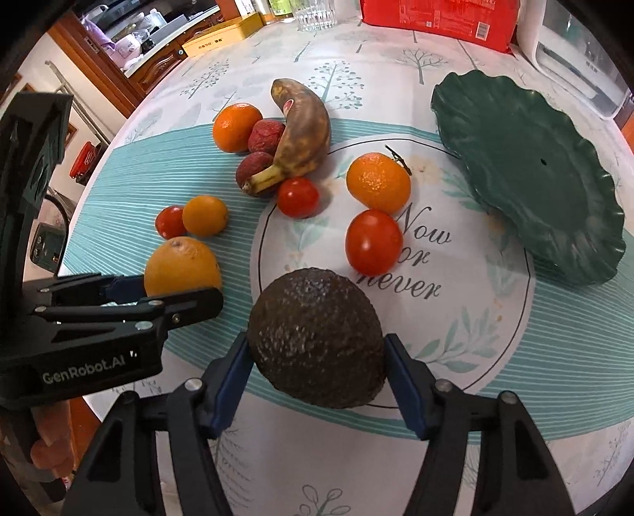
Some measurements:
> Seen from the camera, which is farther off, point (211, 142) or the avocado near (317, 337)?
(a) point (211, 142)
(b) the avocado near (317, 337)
(a) point (211, 142)
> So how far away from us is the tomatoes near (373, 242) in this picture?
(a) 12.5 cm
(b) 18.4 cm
(a) 12.5 cm
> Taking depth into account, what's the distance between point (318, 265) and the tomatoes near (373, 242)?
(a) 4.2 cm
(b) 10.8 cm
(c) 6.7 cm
(a) 4.2 cm
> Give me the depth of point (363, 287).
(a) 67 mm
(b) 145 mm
(b) 145 mm
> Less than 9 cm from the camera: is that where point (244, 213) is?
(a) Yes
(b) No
(b) No
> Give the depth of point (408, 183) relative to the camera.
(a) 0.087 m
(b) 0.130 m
(b) 0.130 m
